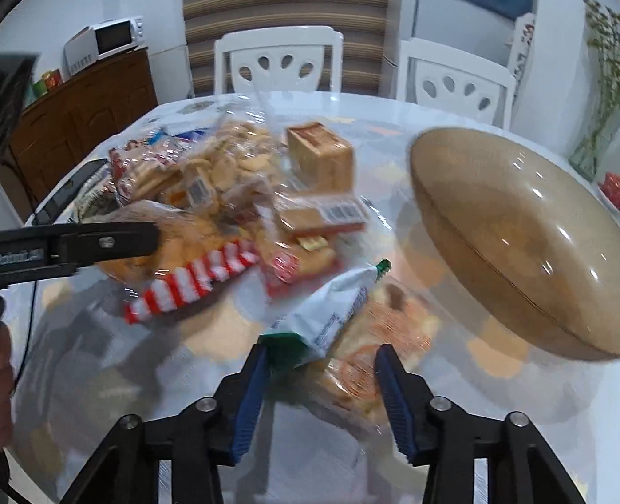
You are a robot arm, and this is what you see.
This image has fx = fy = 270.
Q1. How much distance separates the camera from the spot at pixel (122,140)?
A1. 0.36 meters

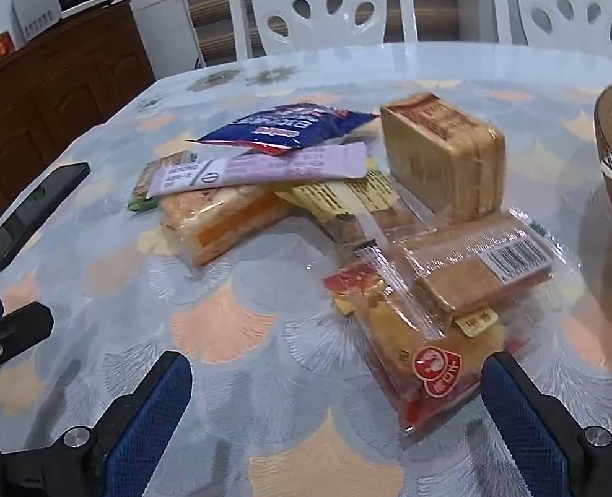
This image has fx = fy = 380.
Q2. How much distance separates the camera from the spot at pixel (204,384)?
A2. 0.15 meters

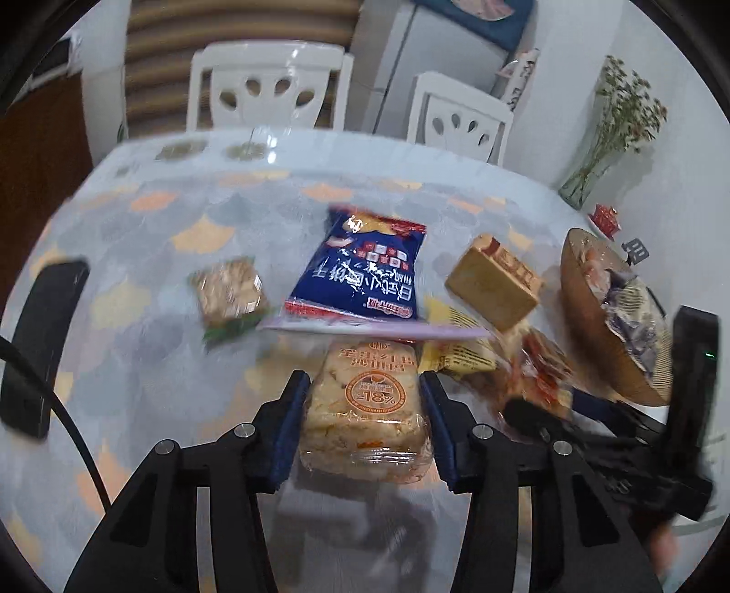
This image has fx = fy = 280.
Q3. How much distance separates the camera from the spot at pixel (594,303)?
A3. 0.18 meters

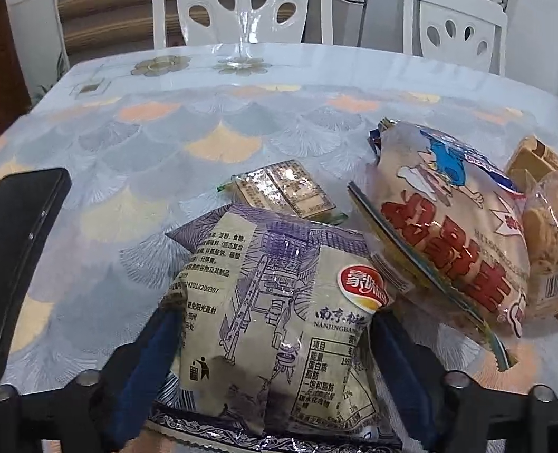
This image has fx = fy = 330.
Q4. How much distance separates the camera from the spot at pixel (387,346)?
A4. 0.09 meters

